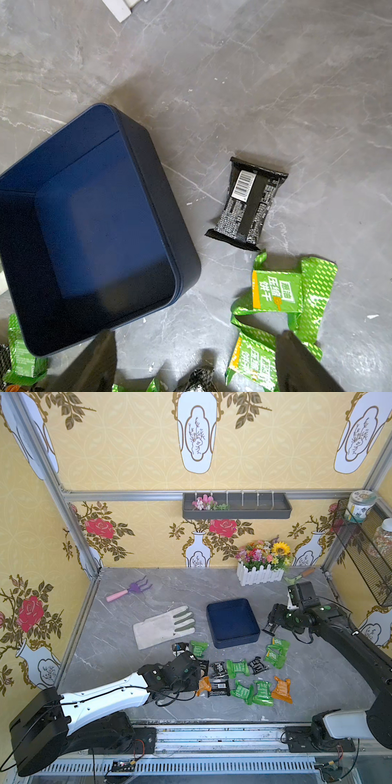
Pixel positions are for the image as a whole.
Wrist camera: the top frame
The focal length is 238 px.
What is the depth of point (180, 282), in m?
0.198
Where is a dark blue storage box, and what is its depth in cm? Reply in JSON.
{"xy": [84, 229], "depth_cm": 29.2}
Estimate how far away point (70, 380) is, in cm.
7.1
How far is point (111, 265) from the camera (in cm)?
27.8
